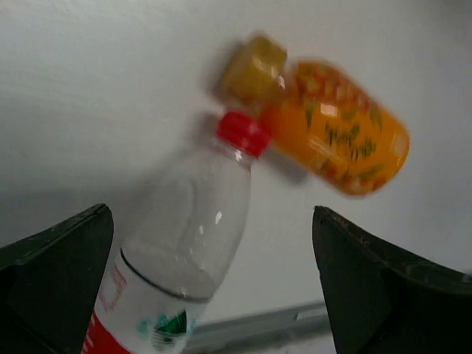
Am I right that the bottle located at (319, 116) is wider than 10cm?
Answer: no
